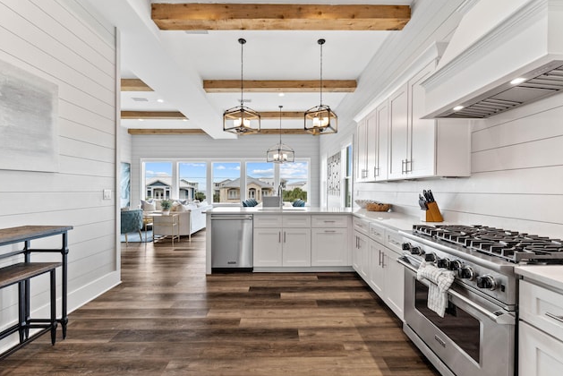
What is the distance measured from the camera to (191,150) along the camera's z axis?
983 cm

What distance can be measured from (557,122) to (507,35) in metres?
0.62

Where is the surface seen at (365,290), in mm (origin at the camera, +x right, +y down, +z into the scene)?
(994, 1211, 3457)

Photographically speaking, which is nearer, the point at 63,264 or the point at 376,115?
the point at 63,264

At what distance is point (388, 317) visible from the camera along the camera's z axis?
274 cm

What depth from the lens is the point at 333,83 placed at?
547 cm

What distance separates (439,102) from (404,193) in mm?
1710

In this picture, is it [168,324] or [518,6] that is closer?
[518,6]

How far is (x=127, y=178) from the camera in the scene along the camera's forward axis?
9.59m

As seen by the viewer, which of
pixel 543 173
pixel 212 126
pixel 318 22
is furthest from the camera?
pixel 212 126

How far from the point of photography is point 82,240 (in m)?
2.99

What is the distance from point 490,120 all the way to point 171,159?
9295 mm

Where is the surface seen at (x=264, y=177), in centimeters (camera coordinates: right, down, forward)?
(-59, -36, 1016)

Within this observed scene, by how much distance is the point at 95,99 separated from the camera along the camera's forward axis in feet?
10.4

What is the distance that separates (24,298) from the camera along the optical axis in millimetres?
2245

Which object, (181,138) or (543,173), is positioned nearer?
(543,173)

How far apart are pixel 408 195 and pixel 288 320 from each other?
1921 mm

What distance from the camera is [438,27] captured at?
108 inches

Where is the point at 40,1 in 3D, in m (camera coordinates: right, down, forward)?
(-1.98, -1.54, 2.43)

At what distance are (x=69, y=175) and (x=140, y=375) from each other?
194cm

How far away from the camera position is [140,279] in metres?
3.88

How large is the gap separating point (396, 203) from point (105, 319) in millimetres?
3395

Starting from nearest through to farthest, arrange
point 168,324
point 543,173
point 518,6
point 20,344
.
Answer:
point 518,6 < point 543,173 < point 20,344 < point 168,324
